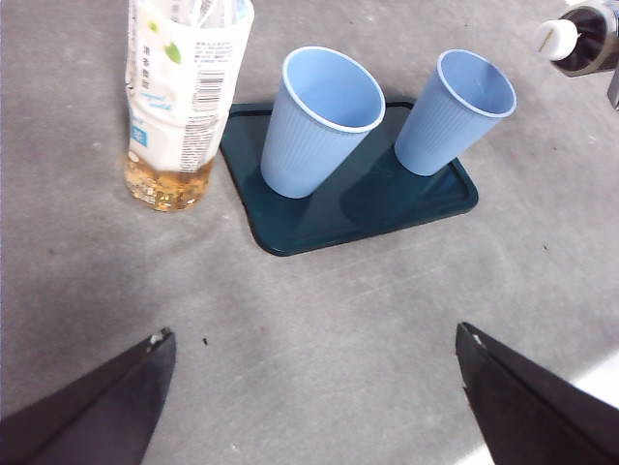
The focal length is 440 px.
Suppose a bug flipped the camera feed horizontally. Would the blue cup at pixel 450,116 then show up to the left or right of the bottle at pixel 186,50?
left
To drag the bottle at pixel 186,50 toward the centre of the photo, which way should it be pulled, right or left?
right
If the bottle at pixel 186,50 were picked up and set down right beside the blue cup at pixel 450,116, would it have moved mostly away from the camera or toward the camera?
away from the camera
